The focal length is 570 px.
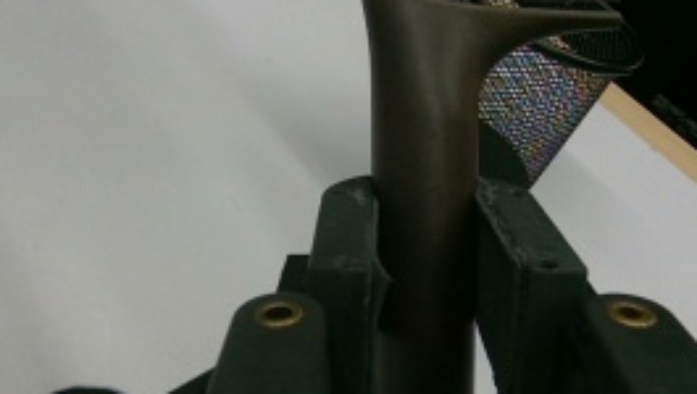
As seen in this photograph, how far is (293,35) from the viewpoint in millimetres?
343

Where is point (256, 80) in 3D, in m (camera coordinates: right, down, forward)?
(-0.048, -0.062, 0.303)

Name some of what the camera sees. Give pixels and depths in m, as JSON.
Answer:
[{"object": "cup", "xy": [543, 101], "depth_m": 0.234}, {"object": "handle", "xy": [430, 114], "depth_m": 0.082}]

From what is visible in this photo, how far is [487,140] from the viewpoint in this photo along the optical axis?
0.253 m

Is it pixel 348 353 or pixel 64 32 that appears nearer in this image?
pixel 348 353

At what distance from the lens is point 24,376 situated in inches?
6.80

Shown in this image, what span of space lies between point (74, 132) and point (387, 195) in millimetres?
199

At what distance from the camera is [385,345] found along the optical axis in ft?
0.276

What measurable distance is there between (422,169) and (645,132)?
41.4 centimetres

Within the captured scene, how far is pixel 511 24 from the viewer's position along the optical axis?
0.084 meters

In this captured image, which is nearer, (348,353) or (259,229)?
(348,353)

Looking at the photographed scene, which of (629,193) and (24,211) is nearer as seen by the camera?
(24,211)

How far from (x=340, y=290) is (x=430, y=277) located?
0.82 inches

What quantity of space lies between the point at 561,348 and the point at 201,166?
0.674 ft

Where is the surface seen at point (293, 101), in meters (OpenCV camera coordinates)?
(-0.028, -0.050, 0.300)

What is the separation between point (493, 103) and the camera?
0.779 feet

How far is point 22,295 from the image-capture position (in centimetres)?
18.9

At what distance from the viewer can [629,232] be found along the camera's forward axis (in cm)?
31.6
